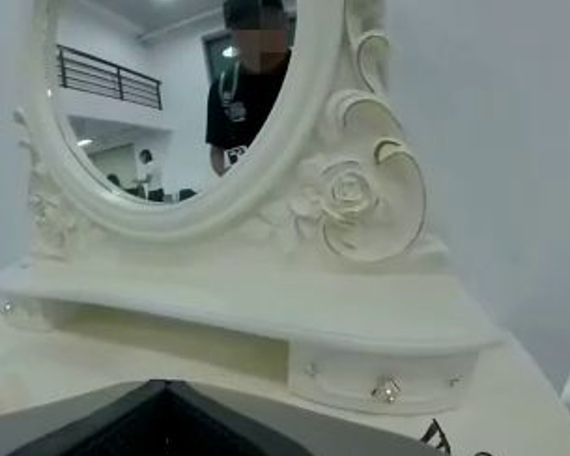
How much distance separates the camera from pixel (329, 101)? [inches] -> I'd estimate 12.3 inches.
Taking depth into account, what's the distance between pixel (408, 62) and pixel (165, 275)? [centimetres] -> Somewhere around 39.9 centimetres.
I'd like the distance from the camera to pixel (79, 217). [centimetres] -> About 40.1 centimetres.
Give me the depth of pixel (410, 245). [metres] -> The depth is 0.330 metres.
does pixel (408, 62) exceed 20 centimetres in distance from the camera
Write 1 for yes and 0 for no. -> 1
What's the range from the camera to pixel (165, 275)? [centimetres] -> Estimated at 37.1 centimetres.
